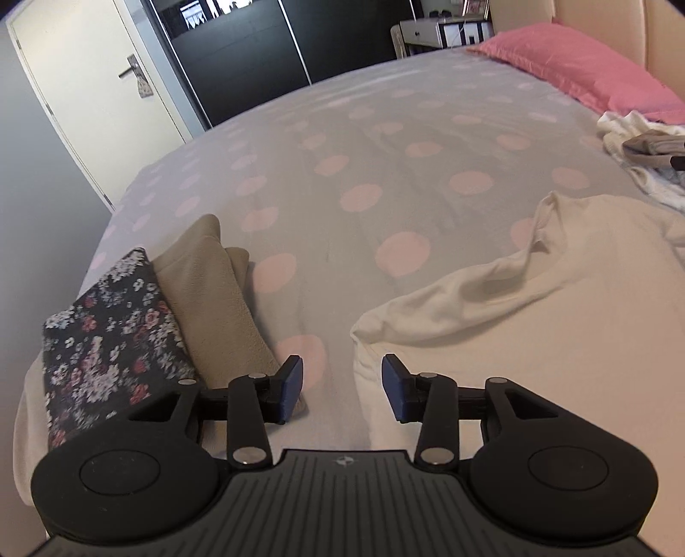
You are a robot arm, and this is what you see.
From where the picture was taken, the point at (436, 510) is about 2 inches away.
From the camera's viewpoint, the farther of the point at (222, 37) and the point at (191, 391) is the point at (222, 37).
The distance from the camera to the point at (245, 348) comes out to 11 inches.
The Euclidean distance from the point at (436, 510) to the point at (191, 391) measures 3 inches.
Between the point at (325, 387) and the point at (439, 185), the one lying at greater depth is the point at (439, 185).
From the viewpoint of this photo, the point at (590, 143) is 18 inches away.
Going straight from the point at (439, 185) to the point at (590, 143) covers 15 inches.
